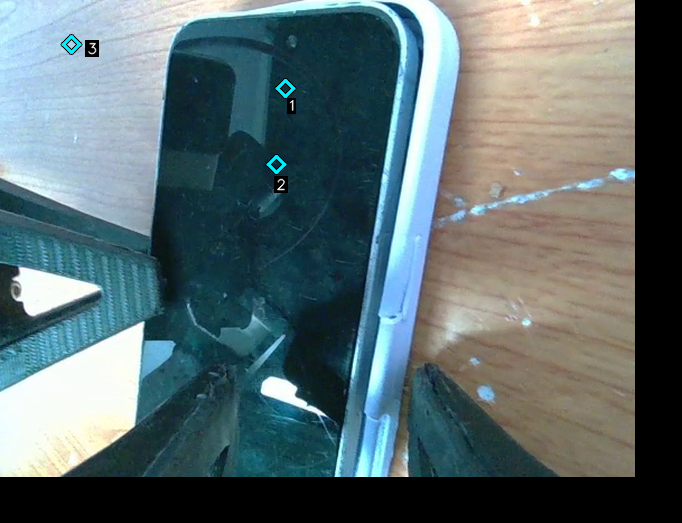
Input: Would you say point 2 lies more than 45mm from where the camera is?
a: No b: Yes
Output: b
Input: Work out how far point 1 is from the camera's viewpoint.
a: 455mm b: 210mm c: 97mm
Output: c
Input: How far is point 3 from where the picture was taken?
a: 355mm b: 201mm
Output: b
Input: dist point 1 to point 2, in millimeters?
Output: 17mm
